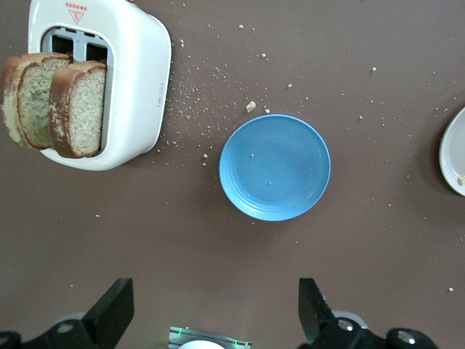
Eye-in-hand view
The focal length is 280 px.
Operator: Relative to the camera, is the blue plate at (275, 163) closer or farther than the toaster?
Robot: Farther.
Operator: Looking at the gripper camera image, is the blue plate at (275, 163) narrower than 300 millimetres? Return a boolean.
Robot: True
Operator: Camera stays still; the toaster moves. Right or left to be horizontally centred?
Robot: Right.
